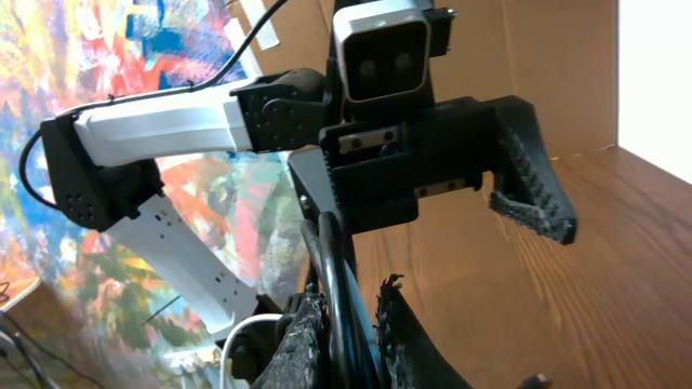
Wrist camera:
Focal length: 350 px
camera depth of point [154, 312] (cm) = 132.2
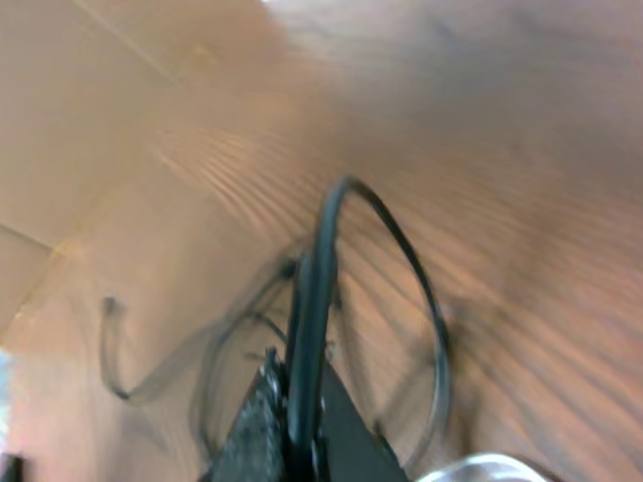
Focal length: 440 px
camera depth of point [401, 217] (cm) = 29.8
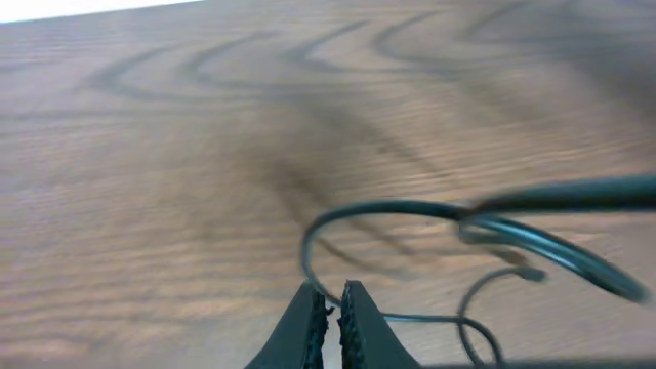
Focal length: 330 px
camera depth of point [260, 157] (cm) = 31.1
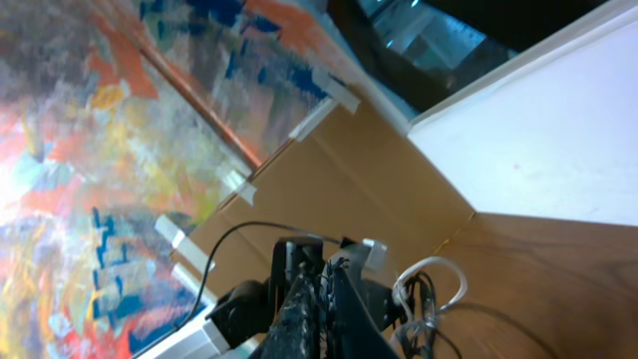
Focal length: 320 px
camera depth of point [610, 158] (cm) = 52.0
